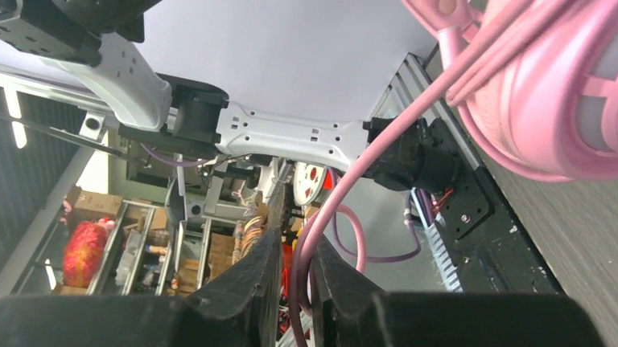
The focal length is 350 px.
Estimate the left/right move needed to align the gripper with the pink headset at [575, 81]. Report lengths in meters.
0.086m to the right
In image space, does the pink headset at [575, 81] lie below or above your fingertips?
above
